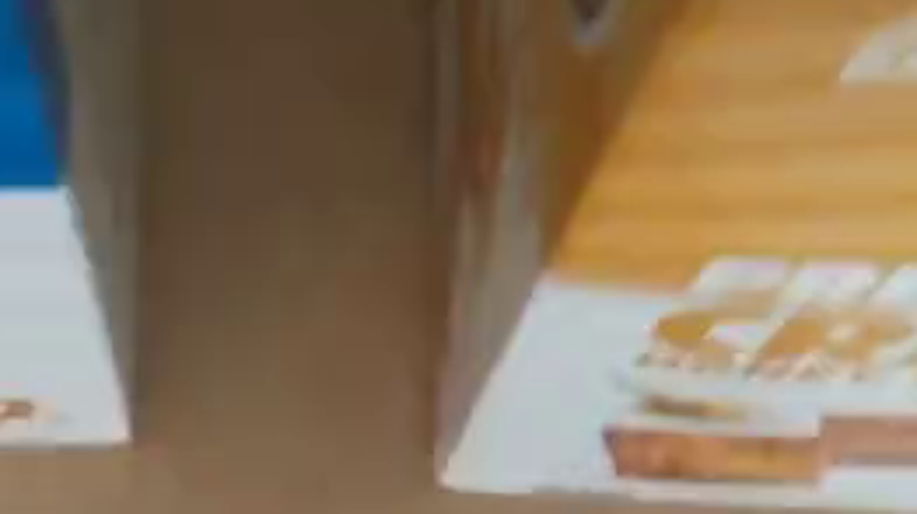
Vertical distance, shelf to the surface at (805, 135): 17.8 centimeters.
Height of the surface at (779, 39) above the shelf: 19.6 centimeters.
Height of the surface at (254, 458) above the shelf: 0.0 centimeters.
